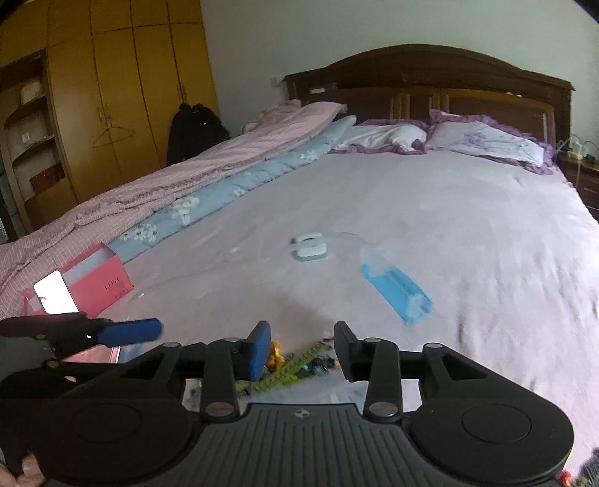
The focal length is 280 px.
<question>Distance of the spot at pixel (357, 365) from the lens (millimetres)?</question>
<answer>Close to 90 millimetres.</answer>
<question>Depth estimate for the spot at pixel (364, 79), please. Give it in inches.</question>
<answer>I'd say 63.0 inches.</answer>
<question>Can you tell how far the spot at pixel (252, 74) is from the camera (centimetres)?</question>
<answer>206.6 centimetres or so.</answer>
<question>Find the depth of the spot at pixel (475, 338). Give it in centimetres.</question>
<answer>Its depth is about 32.3 centimetres.</answer>
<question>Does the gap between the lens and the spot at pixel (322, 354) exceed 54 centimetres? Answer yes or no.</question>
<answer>no</answer>
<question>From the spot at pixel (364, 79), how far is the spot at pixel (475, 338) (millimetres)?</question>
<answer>Estimated: 1879 millimetres.</answer>
